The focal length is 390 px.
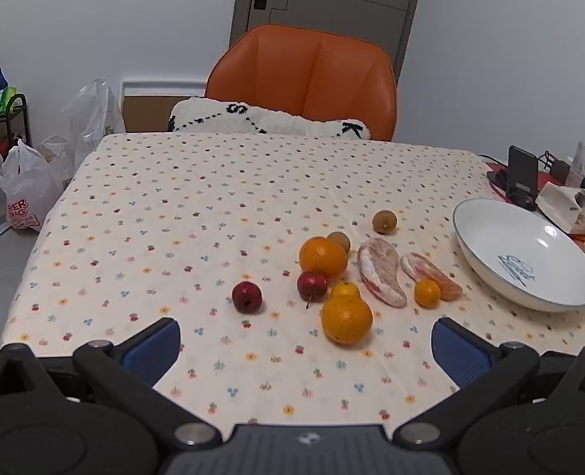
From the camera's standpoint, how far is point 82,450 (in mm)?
50

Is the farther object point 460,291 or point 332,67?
point 332,67

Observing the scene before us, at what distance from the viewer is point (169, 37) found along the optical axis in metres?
1.514

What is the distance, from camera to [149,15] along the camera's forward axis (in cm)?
142.4

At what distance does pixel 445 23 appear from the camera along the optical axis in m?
1.440

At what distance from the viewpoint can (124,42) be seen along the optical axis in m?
1.464

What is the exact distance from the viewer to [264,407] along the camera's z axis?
238mm

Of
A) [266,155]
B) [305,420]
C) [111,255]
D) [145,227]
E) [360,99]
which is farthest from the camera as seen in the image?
[360,99]

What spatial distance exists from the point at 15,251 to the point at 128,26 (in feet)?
3.603

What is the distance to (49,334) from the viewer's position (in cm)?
24.6

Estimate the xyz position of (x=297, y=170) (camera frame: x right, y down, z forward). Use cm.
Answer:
(0.7, -9.4, 53.6)

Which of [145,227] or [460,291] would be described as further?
[145,227]

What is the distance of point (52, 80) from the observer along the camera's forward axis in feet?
4.759

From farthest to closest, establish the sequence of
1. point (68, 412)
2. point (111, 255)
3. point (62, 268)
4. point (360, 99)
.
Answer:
point (360, 99) > point (111, 255) > point (62, 268) > point (68, 412)

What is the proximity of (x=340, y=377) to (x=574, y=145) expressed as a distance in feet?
3.621

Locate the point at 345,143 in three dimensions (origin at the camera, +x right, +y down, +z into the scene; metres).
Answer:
(0.092, -0.164, 0.656)

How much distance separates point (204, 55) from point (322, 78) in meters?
0.946

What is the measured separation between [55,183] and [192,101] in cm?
89.1

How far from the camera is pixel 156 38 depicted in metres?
1.498

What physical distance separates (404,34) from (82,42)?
158.4 centimetres

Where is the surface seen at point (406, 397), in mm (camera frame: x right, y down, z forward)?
(82, 118, 256)

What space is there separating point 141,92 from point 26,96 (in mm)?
616
